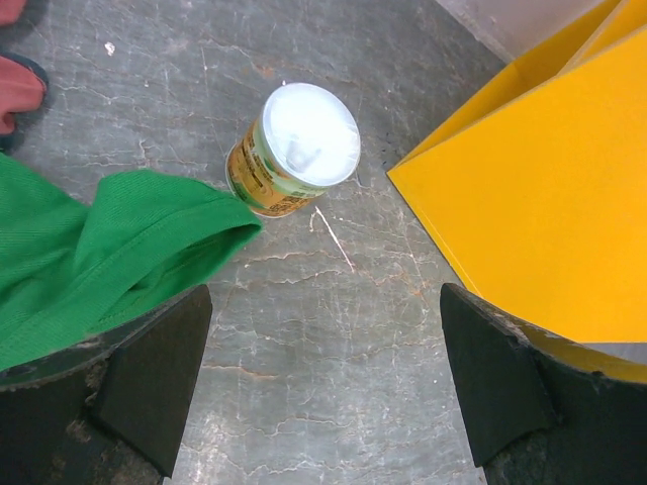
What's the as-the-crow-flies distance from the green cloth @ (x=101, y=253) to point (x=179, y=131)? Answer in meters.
~0.124 m

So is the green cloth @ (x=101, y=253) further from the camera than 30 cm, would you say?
Nope

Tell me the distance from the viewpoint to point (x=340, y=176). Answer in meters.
~0.273 m

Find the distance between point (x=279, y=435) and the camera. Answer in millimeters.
~294 mm

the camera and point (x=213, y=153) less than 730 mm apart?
Yep

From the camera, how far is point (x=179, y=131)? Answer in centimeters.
~30.6 cm

